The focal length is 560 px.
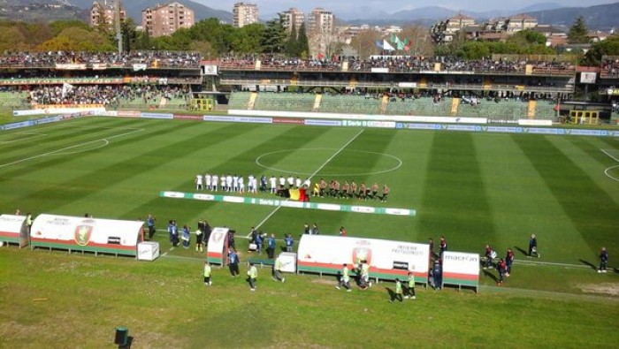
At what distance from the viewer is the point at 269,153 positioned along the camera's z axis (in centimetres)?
4738

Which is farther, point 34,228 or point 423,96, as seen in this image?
point 423,96

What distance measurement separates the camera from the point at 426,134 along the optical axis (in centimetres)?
5866

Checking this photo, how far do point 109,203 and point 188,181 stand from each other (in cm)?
629

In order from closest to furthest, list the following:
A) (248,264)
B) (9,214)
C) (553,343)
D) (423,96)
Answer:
(553,343), (248,264), (9,214), (423,96)

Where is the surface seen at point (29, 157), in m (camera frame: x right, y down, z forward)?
(-22.67, -1.36, 45.47)

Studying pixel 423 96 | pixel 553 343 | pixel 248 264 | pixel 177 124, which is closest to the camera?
pixel 553 343

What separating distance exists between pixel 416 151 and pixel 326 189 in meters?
16.2

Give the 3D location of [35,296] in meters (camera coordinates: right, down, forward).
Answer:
(-10.14, 4.52, 20.80)

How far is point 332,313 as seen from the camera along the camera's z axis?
1950 centimetres

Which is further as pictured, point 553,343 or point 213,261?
point 213,261

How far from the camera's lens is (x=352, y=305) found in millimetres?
20219

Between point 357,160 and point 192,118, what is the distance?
3147cm

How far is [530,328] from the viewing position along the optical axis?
1834cm

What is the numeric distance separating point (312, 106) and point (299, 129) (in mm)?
16684

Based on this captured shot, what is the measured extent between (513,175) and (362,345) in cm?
2635

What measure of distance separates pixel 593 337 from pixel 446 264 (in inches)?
224

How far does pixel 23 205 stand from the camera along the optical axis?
32250 mm

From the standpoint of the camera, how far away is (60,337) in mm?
17734

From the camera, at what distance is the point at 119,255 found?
25406 millimetres

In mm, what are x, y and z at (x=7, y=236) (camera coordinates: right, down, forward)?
(-14237, 2918, 26469)

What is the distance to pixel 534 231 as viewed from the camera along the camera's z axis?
28344 millimetres
